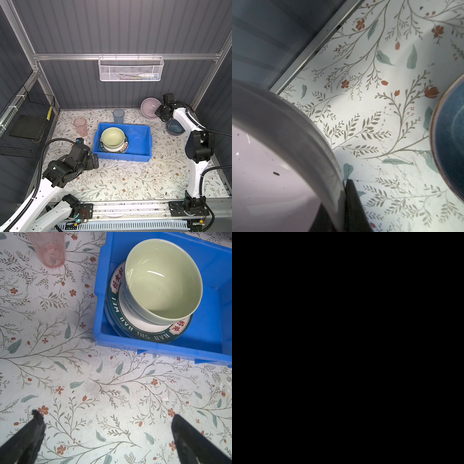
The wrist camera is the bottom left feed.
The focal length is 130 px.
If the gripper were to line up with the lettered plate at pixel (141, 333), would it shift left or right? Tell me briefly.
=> Right, as far as I can tell.
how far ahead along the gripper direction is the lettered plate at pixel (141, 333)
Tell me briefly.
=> Around 19.5cm to go.
